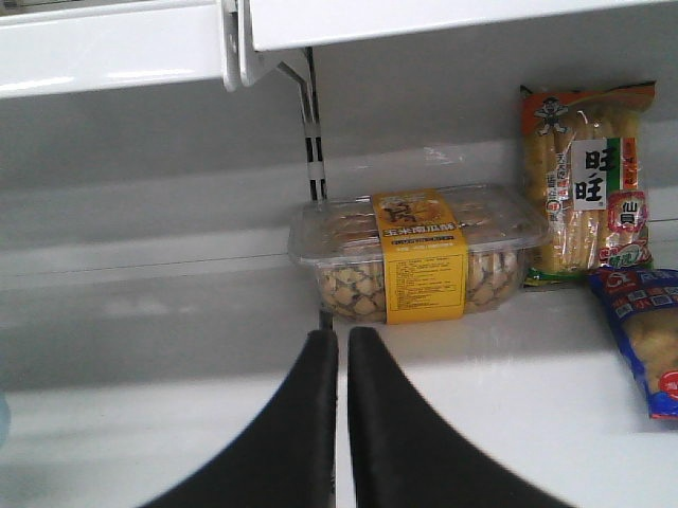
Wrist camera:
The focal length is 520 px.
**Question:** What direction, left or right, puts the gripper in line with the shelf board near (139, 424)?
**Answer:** left

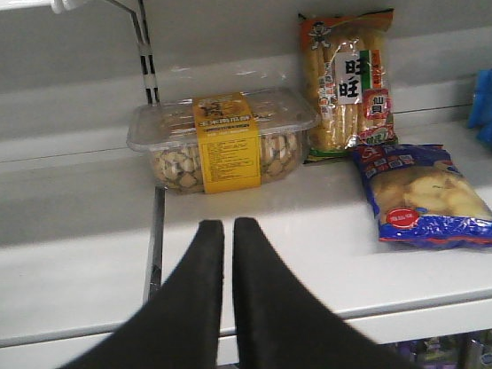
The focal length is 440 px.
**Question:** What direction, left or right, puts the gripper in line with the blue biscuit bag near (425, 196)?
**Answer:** right

